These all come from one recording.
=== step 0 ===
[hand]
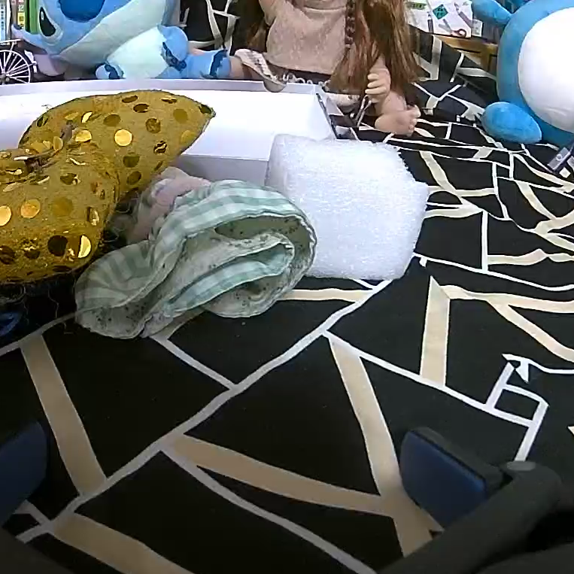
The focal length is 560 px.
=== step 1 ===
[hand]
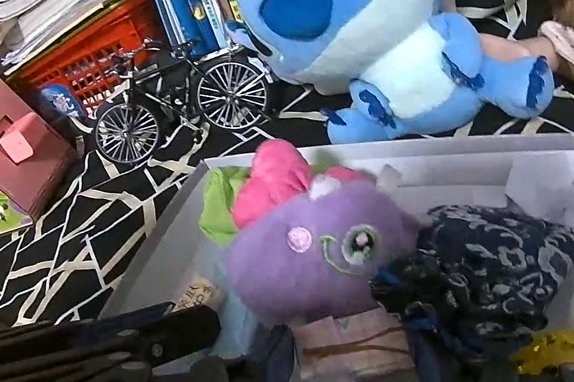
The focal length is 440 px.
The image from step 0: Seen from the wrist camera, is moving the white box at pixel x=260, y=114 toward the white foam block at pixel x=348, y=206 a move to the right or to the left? Right
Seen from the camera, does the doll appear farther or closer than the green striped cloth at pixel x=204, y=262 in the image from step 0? Farther
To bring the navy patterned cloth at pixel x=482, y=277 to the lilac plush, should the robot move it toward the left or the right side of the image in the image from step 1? Left
